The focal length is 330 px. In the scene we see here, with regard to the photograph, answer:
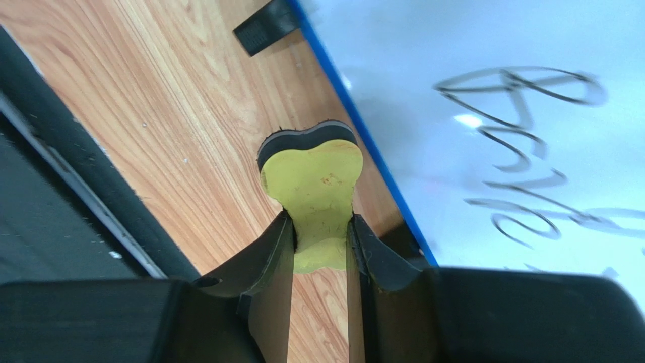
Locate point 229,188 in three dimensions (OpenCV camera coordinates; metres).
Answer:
(-0.054, 0.005, 0.197)

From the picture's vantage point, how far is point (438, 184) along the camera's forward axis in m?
0.160

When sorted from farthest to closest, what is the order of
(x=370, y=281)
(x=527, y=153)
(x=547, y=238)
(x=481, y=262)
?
(x=481, y=262) → (x=547, y=238) → (x=527, y=153) → (x=370, y=281)

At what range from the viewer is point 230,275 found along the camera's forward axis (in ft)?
0.254

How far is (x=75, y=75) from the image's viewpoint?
158 millimetres

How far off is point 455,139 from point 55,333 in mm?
140

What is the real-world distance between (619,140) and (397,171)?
3.33 inches

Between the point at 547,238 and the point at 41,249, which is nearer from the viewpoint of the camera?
the point at 547,238

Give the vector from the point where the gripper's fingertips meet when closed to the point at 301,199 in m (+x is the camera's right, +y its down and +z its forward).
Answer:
(-0.006, -0.010, -0.025)

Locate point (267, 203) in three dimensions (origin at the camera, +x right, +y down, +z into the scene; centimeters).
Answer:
(-3.2, 1.5, 20.4)

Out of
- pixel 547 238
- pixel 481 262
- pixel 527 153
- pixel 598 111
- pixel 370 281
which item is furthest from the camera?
pixel 481 262

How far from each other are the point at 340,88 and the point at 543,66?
3.02 inches

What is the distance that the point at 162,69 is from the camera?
0.526 feet

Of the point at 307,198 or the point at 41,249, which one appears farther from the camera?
the point at 41,249

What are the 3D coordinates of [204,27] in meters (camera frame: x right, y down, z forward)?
(-0.054, -0.072, 0.153)

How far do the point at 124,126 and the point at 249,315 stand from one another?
6.19 inches

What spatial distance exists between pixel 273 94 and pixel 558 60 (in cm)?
12.1

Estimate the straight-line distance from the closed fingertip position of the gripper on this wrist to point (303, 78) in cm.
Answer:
7.3

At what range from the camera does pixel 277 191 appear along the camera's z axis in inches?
4.78

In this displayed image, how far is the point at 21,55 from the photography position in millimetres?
155

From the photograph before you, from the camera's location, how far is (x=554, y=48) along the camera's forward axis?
0.100 m

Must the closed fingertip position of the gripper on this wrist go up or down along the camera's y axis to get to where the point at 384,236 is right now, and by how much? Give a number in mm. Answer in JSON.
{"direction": "down", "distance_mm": 20}

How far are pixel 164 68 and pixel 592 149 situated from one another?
186 millimetres

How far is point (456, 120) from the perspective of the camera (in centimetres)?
13.2

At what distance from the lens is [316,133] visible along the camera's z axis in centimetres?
11.9

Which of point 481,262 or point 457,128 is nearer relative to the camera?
point 457,128

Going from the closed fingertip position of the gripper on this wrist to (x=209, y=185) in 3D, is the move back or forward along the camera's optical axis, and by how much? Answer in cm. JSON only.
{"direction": "forward", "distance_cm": 4.5}
